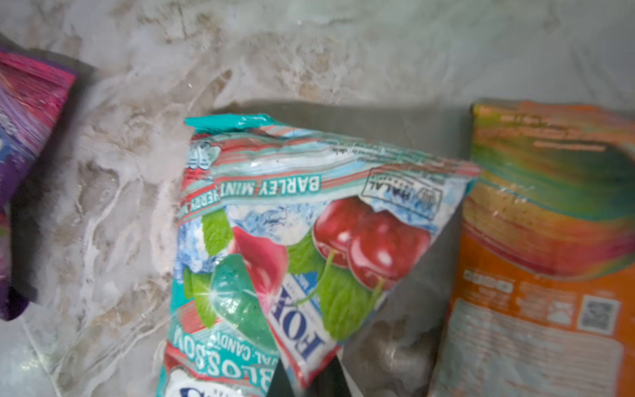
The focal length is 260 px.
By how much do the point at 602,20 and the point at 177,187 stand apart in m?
0.21

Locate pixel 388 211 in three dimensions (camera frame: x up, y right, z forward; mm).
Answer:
(-4, 22, 81)

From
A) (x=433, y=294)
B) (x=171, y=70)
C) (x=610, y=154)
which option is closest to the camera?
(x=610, y=154)

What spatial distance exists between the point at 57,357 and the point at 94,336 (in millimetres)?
38

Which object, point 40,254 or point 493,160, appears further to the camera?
point 40,254

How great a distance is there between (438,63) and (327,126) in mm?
57

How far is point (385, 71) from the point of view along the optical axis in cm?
13.1

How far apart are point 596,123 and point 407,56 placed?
0.246ft

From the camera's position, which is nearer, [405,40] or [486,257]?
[486,257]

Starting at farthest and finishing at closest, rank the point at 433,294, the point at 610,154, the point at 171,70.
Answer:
the point at 171,70, the point at 433,294, the point at 610,154

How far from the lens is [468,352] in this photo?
105 millimetres

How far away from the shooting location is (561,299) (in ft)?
0.31

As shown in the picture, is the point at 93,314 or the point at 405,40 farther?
the point at 93,314

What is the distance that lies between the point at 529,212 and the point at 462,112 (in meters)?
0.05

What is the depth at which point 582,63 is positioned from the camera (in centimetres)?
11.6

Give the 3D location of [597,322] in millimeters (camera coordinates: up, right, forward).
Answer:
(-41, 98, 94)

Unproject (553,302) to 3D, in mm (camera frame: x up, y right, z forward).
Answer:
(-35, 84, 95)

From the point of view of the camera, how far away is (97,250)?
0.17 metres

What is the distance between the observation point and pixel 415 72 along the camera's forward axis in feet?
0.42

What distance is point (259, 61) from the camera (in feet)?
0.47

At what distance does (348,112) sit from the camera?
0.440 feet

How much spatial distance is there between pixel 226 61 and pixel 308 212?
10.6cm

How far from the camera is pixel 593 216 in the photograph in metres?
0.09
